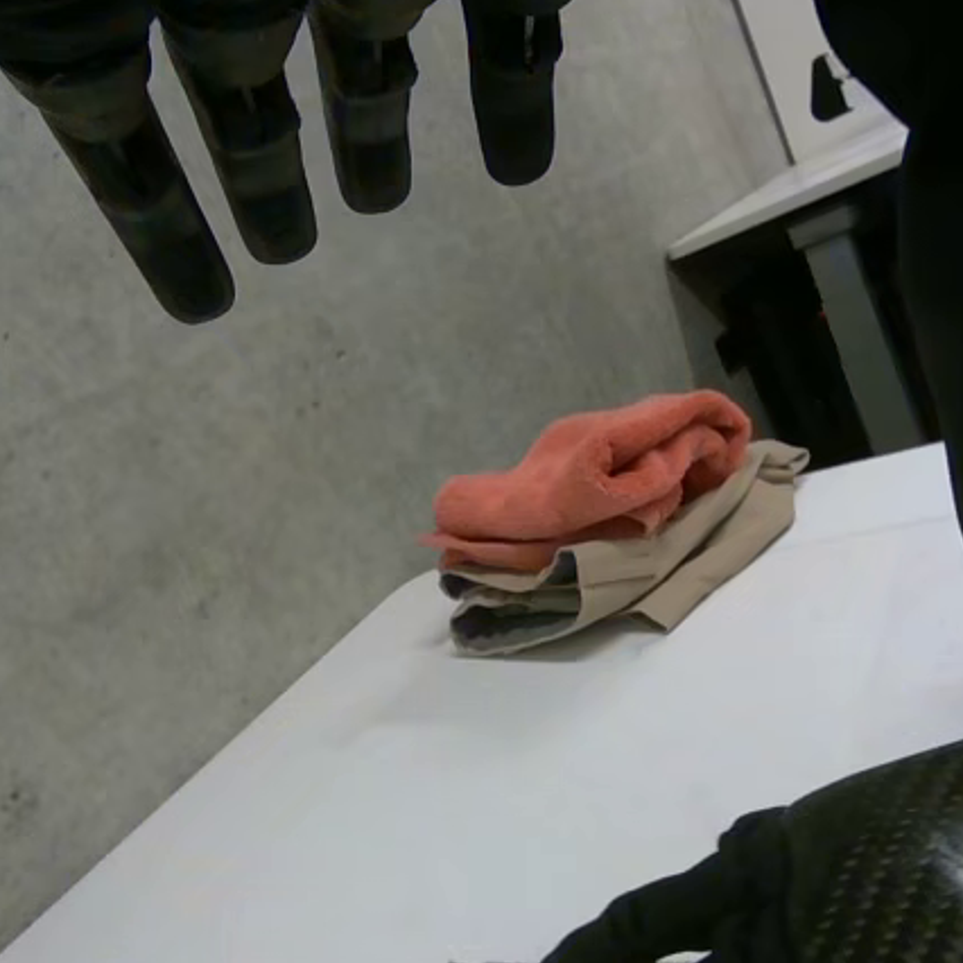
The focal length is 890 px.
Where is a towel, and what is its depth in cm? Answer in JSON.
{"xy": [609, 475], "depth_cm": 56.6}
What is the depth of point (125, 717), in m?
0.687
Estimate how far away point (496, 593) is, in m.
0.643
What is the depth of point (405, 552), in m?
0.973
